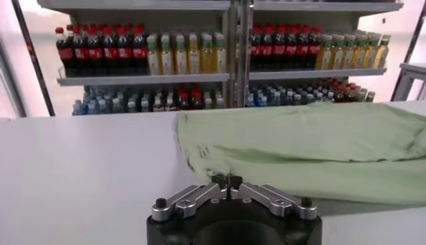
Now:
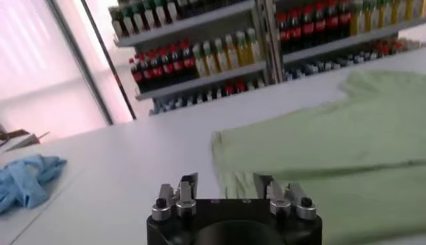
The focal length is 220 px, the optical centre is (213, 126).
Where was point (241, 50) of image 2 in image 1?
[204, 55]
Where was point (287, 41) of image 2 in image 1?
[256, 57]
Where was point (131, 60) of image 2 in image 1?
[59, 31]
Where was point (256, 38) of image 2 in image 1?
[223, 46]
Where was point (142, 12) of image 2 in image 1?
out of view
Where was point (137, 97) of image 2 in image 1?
[60, 80]
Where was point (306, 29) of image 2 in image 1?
[277, 50]
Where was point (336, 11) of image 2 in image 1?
[307, 40]
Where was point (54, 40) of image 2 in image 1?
out of view
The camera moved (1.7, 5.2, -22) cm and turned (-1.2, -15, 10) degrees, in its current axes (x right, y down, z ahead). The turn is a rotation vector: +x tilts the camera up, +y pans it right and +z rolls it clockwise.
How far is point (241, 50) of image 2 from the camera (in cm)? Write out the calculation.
In image 1: (204, 55)
Lens distortion: small
Without the rotation = (204, 55) rotated by (1.2, 15, -10) degrees = (249, 46)
Parallax in x = 249 - 241 = 8 px, too small to triangulate
Depth ≈ 136.4 cm
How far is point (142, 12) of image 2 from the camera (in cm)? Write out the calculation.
In image 1: out of view, so can't triangulate
Depth ≈ 131.5 cm
